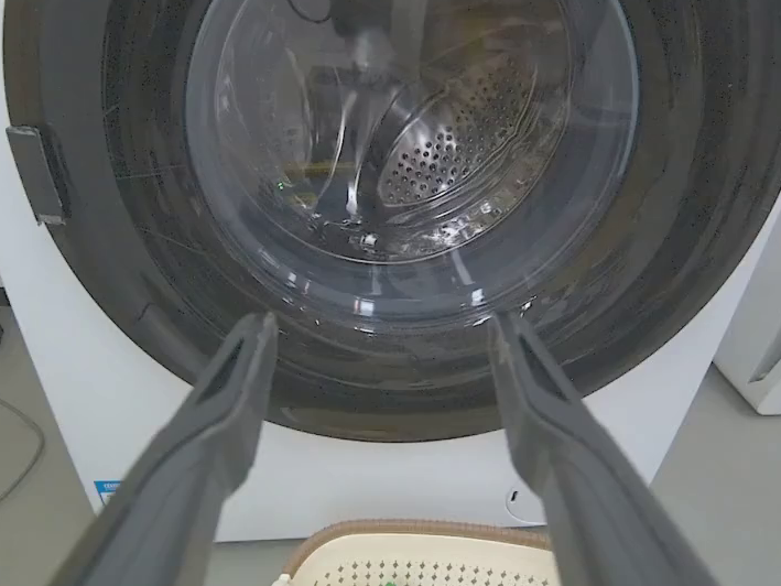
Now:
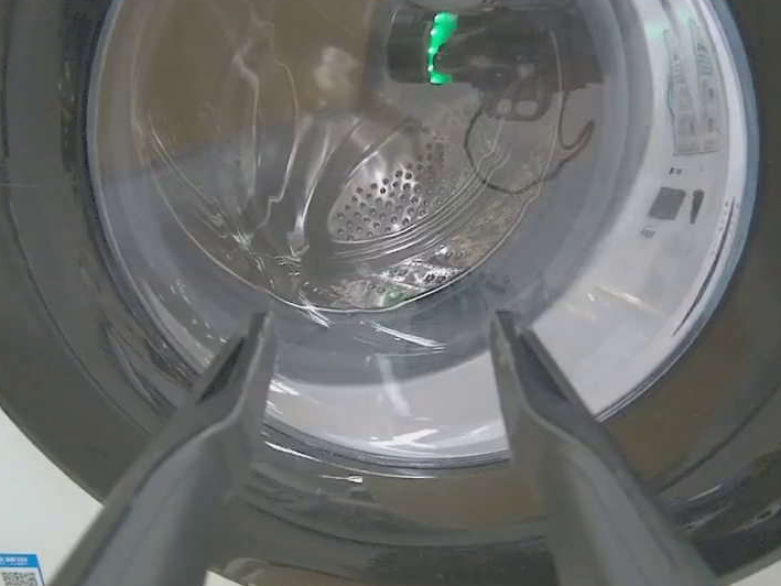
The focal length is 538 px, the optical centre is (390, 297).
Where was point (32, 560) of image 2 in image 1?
hidden
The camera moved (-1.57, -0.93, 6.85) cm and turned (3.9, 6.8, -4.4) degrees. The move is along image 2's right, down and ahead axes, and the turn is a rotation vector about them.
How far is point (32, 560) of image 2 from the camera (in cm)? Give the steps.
Match in image 1: hidden, so can't triangulate
Depth ≈ 42.9 cm
